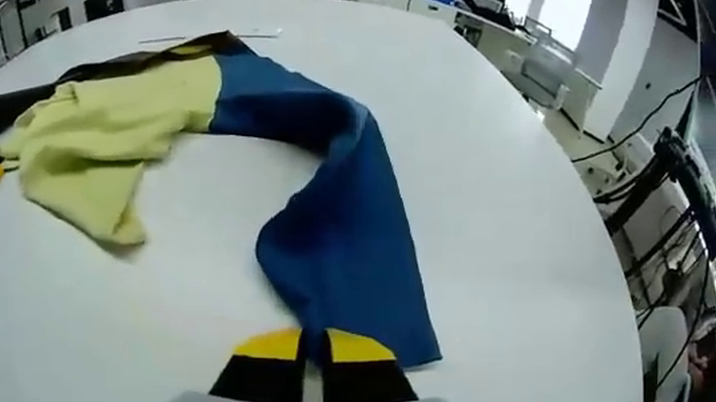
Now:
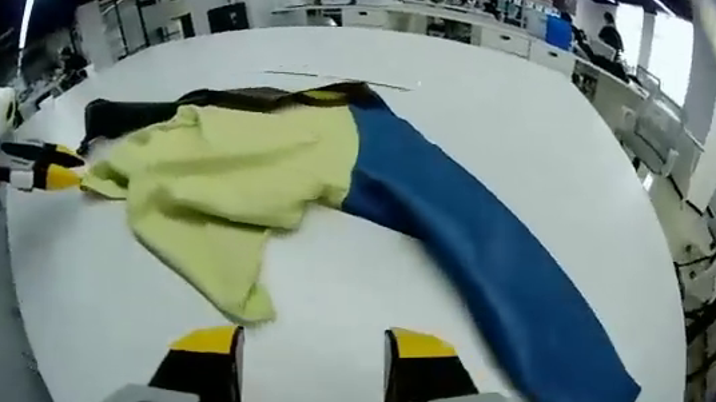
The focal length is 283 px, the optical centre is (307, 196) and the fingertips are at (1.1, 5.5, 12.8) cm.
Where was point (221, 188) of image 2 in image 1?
[97, 138]
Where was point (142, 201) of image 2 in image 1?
[31, 164]
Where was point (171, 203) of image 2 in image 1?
[55, 159]
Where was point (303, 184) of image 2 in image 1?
[171, 120]
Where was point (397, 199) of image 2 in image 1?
[260, 115]
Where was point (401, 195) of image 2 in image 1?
[263, 112]
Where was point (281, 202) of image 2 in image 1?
[151, 137]
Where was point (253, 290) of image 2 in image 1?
[124, 217]
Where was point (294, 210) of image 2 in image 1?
[163, 141]
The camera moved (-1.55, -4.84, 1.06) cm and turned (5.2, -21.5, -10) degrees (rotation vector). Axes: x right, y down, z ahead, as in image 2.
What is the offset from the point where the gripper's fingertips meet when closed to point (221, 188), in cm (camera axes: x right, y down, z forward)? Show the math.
In image 1: (97, 138)
Lens distortion: too large to triangulate
Depth by eye ≈ 24.8 cm
Right of the camera ≈ -7.9 cm
Down from the camera ≈ -0.7 cm
From the fingertips = (right, down, depth) - fingertips = (-7.9, -0.7, 24.8) - (1.1, 5.5, 12.8) = (-9.0, -6.2, 12.0) cm
Is that point where the fingertips would close? no
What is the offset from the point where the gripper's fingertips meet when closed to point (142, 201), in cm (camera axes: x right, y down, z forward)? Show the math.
In image 1: (31, 164)
Lens distortion: too large to triangulate
Depth by eye ≈ 24.3 cm
Right of the camera ≈ -16.2 cm
Down from the camera ≈ 0.4 cm
From the fingertips = (right, down, depth) - fingertips = (-16.2, 0.4, 24.3) - (1.1, 5.5, 12.8) = (-17.3, -5.1, 11.5) cm
Is that point where the fingertips would close? no
